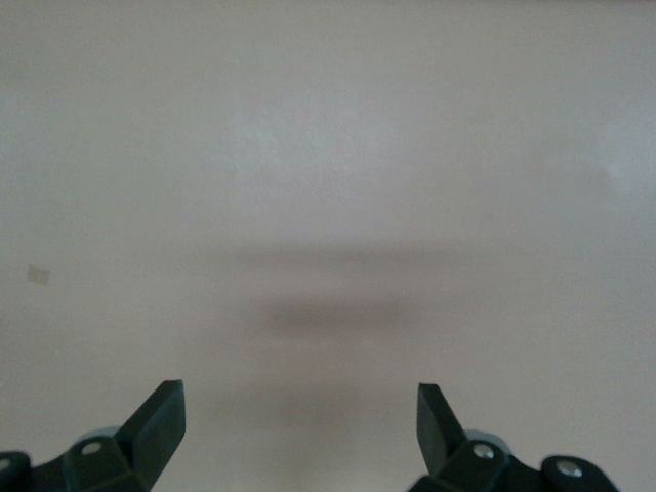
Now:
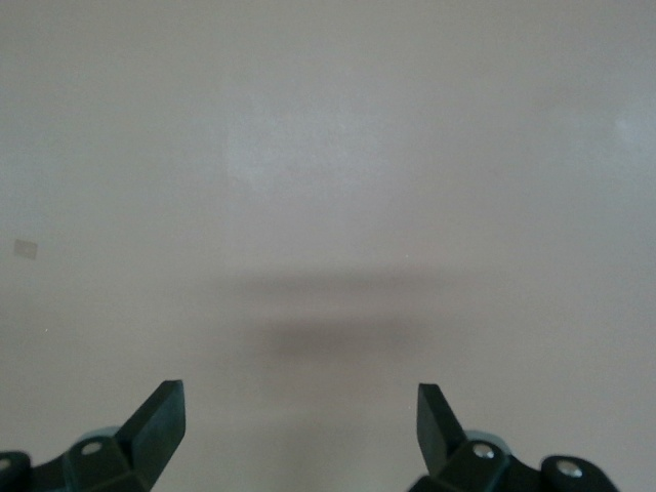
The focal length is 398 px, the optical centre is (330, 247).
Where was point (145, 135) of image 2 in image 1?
[155, 170]
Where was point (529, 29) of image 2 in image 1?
[530, 79]
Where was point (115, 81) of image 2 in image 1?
[128, 117]
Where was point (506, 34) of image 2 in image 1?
[508, 84]
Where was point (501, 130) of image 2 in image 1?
[499, 176]
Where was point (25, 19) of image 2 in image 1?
[43, 57]
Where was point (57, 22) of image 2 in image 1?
[74, 59]
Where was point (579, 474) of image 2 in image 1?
on the gripper
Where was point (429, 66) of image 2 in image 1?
[433, 112]
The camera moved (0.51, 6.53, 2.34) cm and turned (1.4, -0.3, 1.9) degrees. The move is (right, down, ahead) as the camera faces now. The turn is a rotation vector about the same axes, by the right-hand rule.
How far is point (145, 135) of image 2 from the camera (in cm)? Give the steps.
Match in image 1: (155, 170)
Lens distortion: small
With the camera's turn undone = (155, 170) rotated by (-1.4, 0.3, -1.9) degrees = (156, 186)
Parallax in y = 186 − 135 = 51 px
Pixels from centre = 186 − 247 = -61 px
Depth = (focal length × move down − pixels from centre × move ahead) ÷ parallax = (398 × 6.53 − (-61) × 2.34) ÷ 51 = (2598.94 − (-142.74)) ÷ 51 = 2741.68 ÷ 51 = 53.8 cm
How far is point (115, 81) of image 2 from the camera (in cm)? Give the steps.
Match in image 1: (128, 117)
Lens distortion: small
With the camera's turn undone = (128, 117) rotated by (-1.4, 0.3, -1.9) degrees = (128, 135)
Parallax in y = 135 − 81 = 54 px
Pixels from centre = 135 − 247 = -112 px
Depth = (focal length × move down − pixels from centre × move ahead) ÷ parallax = (398 × 6.53 − (-112) × 2.34) ÷ 54 = (2598.94 − (-262.08)) ÷ 54 = 2861.02 ÷ 54 = 53.0 cm
